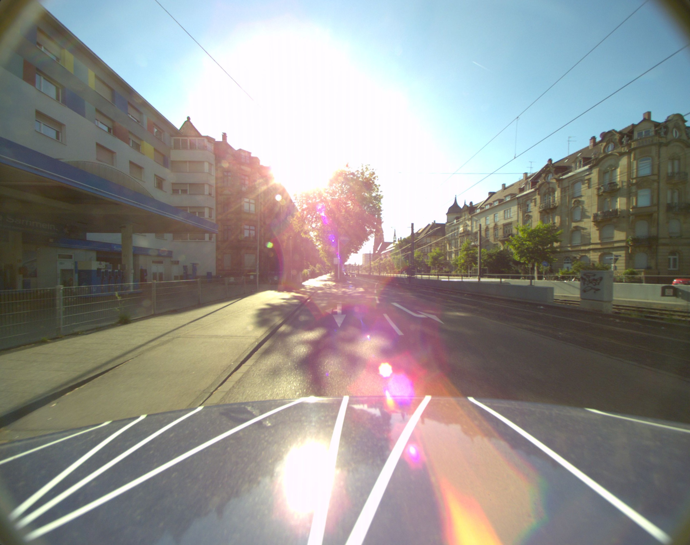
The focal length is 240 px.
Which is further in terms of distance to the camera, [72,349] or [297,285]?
[297,285]

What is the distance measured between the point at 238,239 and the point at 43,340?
2734 centimetres

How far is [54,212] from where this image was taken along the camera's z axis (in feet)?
38.7

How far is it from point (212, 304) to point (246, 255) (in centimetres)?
2181

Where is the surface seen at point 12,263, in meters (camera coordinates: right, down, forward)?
(-20.06, -0.72, 14.57)

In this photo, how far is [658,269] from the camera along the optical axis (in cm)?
2812

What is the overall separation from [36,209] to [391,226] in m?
25.7

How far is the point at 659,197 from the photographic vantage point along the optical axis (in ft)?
91.5

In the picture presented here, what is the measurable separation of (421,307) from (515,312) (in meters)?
3.47

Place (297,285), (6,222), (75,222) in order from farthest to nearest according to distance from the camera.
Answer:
(297,285) → (75,222) → (6,222)

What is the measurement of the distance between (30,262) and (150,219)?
10.8m

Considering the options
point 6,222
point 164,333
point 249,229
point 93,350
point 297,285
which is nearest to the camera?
point 93,350

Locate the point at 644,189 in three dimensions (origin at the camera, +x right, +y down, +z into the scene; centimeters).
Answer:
(3511, -1006, 2856)

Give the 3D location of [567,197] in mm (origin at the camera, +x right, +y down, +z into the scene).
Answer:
(33974, -11990, 37253)

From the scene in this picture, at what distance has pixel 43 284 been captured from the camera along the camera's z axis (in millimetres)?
16624

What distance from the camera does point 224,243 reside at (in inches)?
1219

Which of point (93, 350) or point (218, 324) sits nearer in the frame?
point (93, 350)

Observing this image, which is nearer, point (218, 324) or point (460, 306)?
point (218, 324)

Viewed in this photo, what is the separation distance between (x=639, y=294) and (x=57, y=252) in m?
37.1

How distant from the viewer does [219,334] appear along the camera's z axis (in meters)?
6.22

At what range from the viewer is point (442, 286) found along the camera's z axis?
778 inches

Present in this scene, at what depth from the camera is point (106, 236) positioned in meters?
21.0

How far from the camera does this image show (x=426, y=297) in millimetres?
14656
